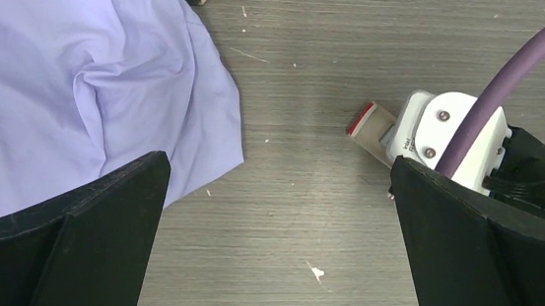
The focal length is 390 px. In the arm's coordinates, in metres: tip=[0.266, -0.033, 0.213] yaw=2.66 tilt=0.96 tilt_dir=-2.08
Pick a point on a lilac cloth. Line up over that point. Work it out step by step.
Lilac cloth: pixel (98, 71)
Spot straight below the gripper: (271, 153)
Offset right in the picture ≈ -0.130 m
Offset up in the picture ≈ 0.059 m
Picture right, in the arm's axes = (cos(yaw), sin(yaw)) = (cos(2.66), sin(2.66)) = (-0.886, 0.463)
Picture up, in the arm's axes = (-sin(yaw), cos(yaw)) = (-0.463, -0.886)
Move = offset right × picture right + offset up × picture up = -0.130 × (-0.886, 0.463) + 0.059 × (-0.463, -0.886) = (0.088, -0.112) m
New position = tip + move = (0.266, -0.033) + (0.088, -0.112) = (0.354, -0.145) m
Length of the move = √(0.088² + (-0.112)²) = 0.142 m
Already lined up (within 0.02 m)? 0.142 ≥ 0.02, so no
